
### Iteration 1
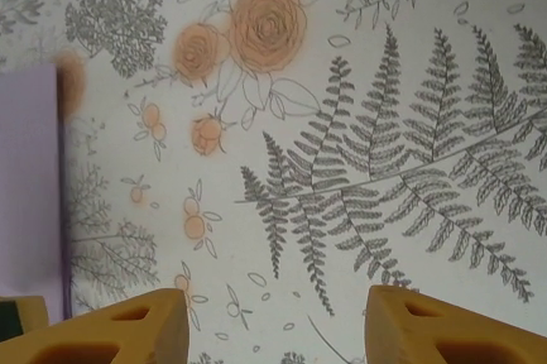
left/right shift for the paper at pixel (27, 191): 15.9 cm to the left.

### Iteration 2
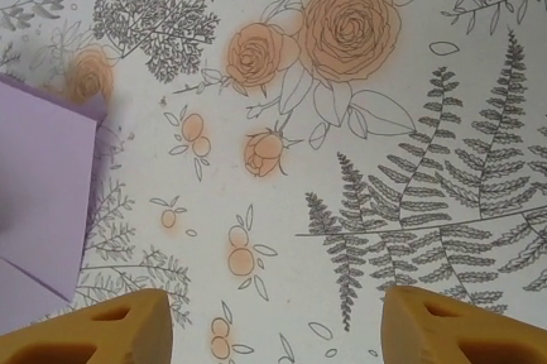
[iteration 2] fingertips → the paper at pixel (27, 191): 22.4 cm.

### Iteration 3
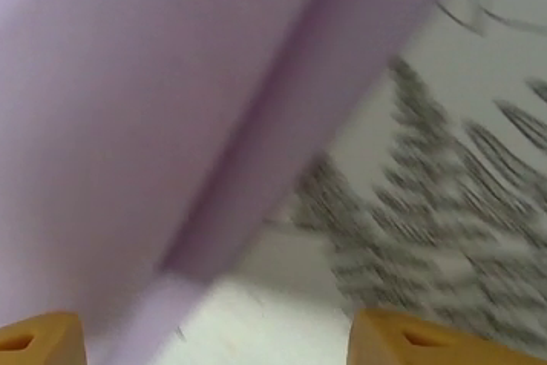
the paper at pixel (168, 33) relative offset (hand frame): 0.8 cm to the left, 4.2 cm up, 2.4 cm forward.
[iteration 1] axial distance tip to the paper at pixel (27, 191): 20.0 cm.
